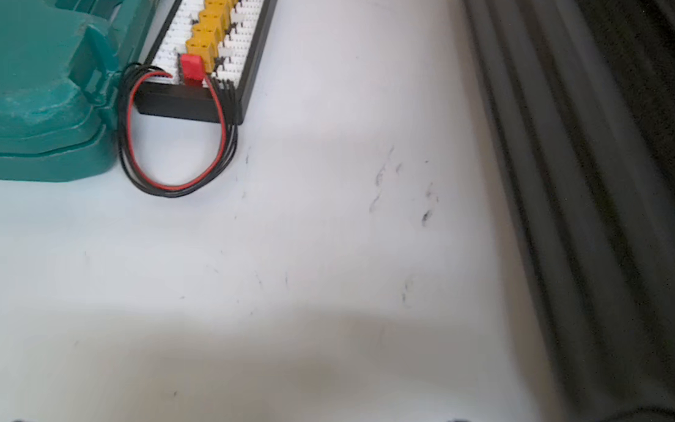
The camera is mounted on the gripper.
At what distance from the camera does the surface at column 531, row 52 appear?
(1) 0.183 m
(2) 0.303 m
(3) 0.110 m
1
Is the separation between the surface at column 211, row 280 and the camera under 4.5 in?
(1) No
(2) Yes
1
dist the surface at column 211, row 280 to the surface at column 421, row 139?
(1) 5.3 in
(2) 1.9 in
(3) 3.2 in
1
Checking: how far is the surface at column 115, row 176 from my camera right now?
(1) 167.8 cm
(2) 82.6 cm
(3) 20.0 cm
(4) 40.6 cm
3
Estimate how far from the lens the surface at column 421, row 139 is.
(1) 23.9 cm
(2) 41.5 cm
1
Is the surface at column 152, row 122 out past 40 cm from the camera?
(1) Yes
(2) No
2
